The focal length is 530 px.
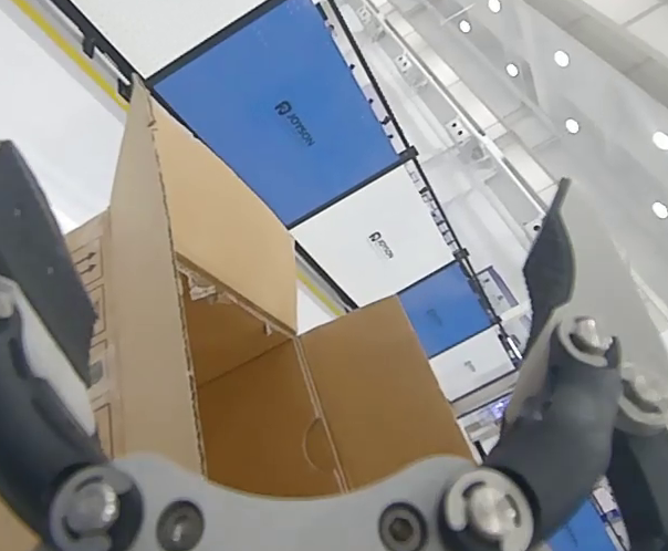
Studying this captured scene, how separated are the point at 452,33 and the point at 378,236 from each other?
383.25 inches

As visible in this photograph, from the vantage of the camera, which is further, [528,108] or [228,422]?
[528,108]

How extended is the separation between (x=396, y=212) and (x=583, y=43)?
24.255 feet

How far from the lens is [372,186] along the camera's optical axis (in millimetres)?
3580

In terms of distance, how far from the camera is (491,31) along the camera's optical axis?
36.619ft

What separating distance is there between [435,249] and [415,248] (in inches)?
7.07

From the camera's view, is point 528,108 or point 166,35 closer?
point 166,35

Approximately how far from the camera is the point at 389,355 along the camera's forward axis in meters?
0.670

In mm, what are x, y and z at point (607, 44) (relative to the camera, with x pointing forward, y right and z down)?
(8752, 4741, -3907)

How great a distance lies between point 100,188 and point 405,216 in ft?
7.977

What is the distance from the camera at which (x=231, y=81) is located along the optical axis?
8.717 feet

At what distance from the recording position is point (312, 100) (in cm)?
289.1

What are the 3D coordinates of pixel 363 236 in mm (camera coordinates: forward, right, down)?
(3973, 222, -292)

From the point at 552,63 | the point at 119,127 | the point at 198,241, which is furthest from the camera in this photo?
the point at 552,63

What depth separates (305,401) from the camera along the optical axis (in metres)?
0.659

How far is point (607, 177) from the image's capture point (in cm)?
1056.9

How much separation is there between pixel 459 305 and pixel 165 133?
4905 millimetres

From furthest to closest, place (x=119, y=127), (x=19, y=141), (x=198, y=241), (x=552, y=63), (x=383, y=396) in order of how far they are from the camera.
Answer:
1. (x=552, y=63)
2. (x=119, y=127)
3. (x=19, y=141)
4. (x=383, y=396)
5. (x=198, y=241)

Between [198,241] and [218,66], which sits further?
[218,66]

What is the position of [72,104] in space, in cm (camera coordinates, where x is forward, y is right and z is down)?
(200.5, -107.7, -68.5)

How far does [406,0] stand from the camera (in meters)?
11.908

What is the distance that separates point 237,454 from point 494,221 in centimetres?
1105.6

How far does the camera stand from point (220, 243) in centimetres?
52.1
